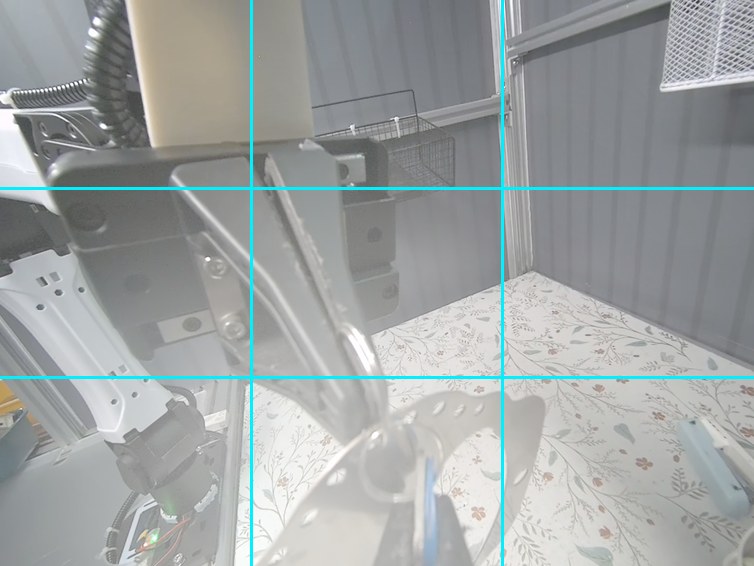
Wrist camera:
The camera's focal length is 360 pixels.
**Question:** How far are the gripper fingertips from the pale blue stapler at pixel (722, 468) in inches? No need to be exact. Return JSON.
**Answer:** {"value_in": 16}

